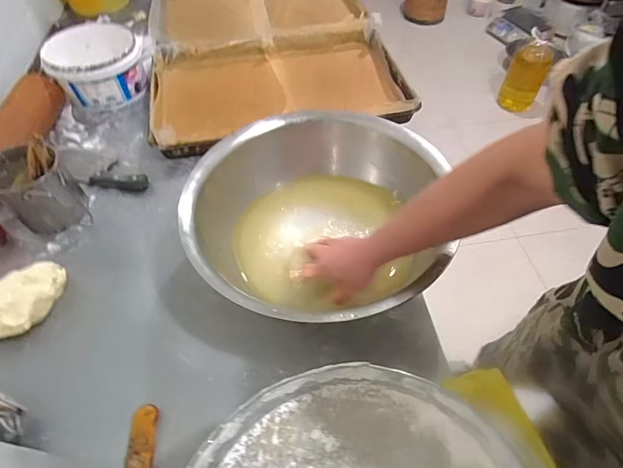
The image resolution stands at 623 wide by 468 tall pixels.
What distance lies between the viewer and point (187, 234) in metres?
0.562

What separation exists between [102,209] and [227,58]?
52.1 centimetres

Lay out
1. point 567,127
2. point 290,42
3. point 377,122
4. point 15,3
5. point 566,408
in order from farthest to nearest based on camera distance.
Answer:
point 15,3 > point 290,42 > point 377,122 > point 566,408 > point 567,127

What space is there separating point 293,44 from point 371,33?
217mm

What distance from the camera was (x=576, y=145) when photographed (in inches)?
10.65

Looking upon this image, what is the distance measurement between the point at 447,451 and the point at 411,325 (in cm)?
25.2

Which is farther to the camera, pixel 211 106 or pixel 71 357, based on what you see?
pixel 211 106

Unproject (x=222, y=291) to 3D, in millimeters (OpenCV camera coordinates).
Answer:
(-113, 75, 509)

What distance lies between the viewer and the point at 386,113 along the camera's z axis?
2.870ft

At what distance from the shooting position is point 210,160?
2.175 ft

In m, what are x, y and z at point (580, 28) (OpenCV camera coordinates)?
(1.531, -1.163, 2.165)

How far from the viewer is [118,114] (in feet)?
3.212

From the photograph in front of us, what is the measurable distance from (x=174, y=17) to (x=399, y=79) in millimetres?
819

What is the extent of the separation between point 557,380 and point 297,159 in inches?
21.26

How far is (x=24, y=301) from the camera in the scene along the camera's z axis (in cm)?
61.2

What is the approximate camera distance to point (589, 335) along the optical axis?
0.449 metres

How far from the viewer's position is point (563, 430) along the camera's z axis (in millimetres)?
468

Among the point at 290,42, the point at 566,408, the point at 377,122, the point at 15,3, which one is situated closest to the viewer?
the point at 566,408

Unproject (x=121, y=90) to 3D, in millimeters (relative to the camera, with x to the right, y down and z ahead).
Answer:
(-445, -338, 969)

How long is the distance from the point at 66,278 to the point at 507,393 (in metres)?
0.677

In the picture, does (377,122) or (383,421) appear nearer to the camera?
(383,421)

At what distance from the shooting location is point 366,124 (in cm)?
72.8
